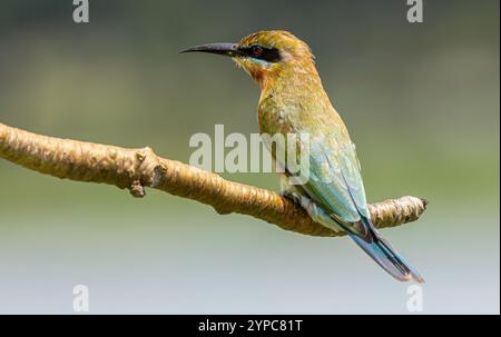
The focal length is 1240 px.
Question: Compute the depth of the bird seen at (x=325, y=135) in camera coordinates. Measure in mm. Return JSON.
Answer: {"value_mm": 751}

